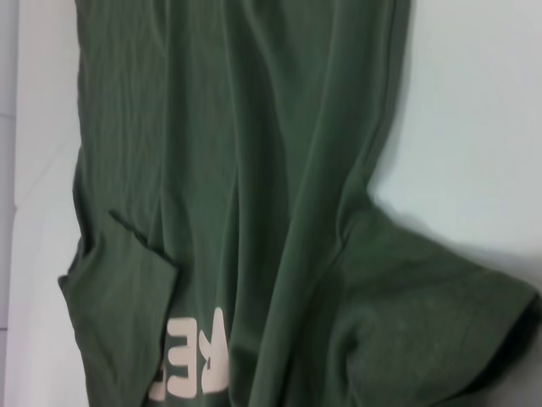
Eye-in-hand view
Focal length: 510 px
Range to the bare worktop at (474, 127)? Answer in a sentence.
Looking through the camera, the bare worktop at (474, 127) is about 21.4 centimetres away.
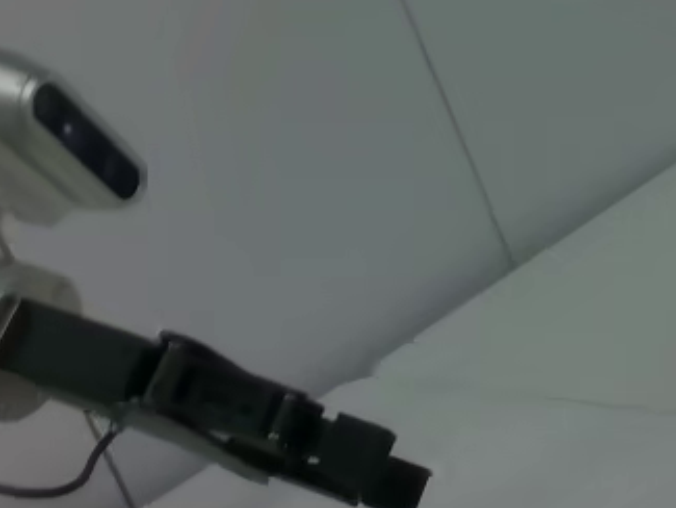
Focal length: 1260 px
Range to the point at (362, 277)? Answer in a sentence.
Looking through the camera, the point at (362, 277) is about 105.0 centimetres away.
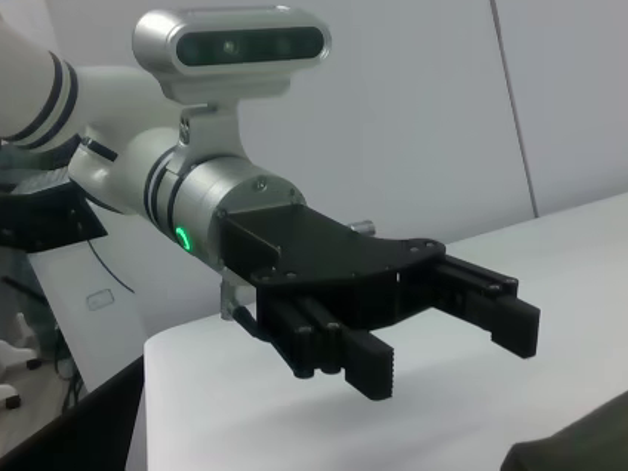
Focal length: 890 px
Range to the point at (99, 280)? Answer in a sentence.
Looking through the camera, the point at (99, 280) is about 163.6 centimetres away.
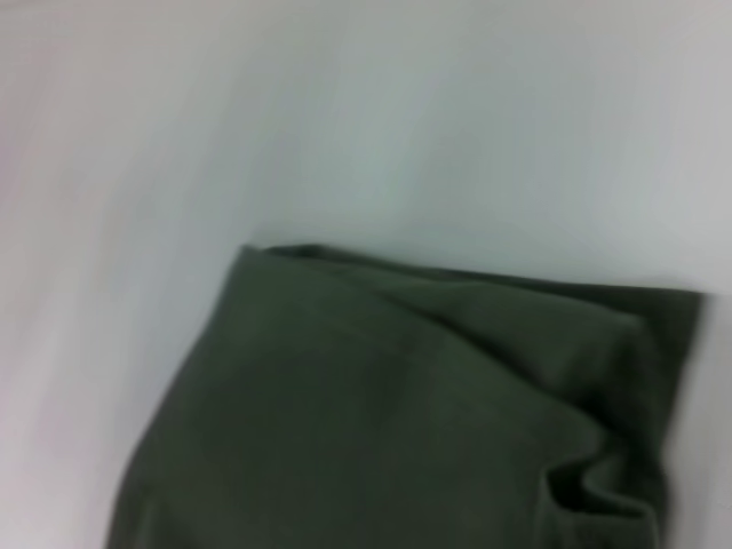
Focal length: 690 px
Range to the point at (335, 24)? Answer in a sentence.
Looking through the camera, the point at (335, 24) is about 40.9 centimetres away.
